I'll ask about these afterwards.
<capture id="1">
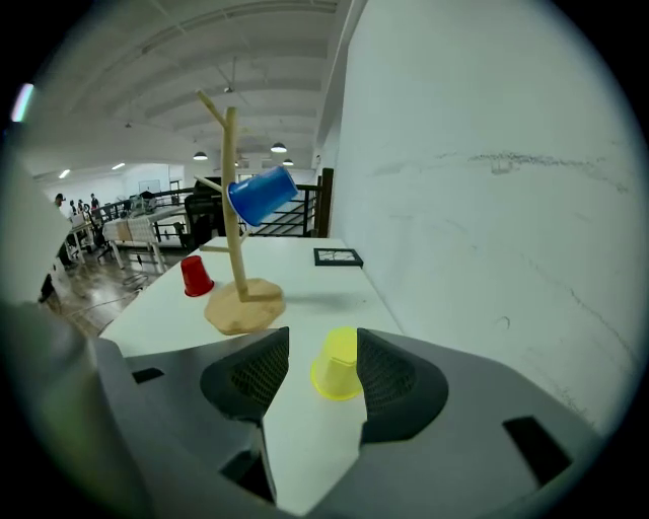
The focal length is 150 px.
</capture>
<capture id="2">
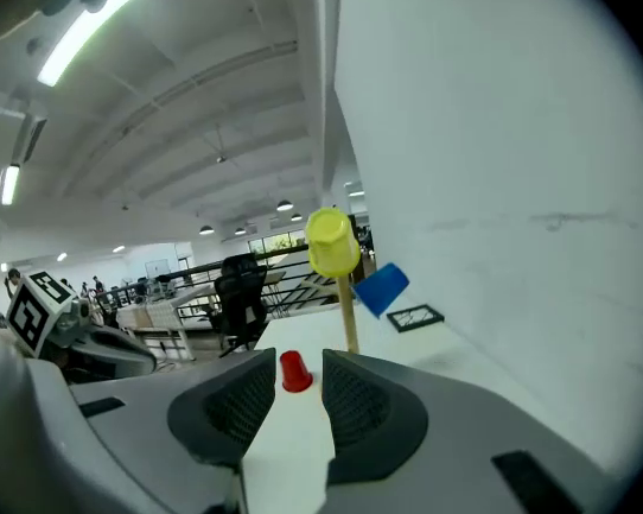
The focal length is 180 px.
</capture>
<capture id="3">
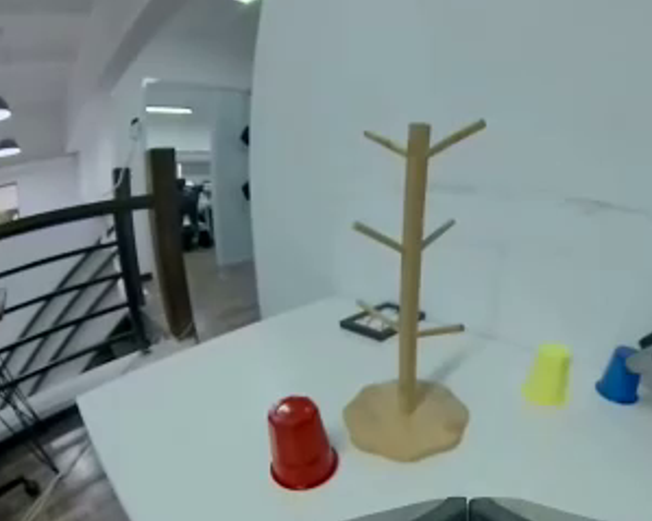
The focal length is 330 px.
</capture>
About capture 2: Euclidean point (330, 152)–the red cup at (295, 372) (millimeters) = 2484
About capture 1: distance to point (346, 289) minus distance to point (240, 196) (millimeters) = 182
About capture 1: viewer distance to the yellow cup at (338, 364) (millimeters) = 134
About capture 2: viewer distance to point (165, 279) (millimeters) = 1876
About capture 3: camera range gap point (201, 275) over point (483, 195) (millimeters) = 4032
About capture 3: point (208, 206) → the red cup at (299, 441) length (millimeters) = 4962
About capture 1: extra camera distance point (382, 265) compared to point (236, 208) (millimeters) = 176
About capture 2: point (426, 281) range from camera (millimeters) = 577
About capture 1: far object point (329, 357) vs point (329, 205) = point (329, 205)
